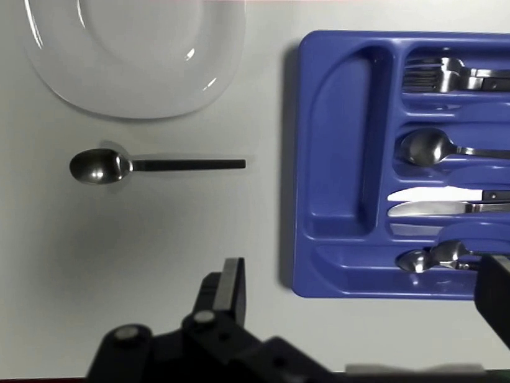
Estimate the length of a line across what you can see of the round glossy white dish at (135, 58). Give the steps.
Actual size ≈ 20.9 cm
Edges: (30, 59), (240, 59)
Size in the image = 240 - 30 = 210 px
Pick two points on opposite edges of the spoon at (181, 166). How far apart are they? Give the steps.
Actual size ≈ 18.8 cm
Edges: (69, 166), (245, 166)
Size in the image = 245 - 69 = 176 px
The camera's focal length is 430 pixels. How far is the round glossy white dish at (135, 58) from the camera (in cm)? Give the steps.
Depth = focal length · actual size / size in the image = 430 · 20.9 / 210 = 42.8 cm
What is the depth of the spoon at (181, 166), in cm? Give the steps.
Depth = focal length · actual size / size in the image = 430 · 18.8 / 176 = 45.9 cm
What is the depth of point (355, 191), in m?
0.48
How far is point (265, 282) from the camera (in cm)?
53.0
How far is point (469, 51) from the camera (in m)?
0.41
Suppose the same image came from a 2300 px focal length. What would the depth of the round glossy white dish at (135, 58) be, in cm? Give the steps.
Depth = focal length · actual size / size in the image = 2300 · 20.9 / 210 = 228.9 cm
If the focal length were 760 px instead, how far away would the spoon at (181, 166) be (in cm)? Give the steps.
Depth = focal length · actual size / size in the image = 760 · 18.8 / 176 = 81.2 cm
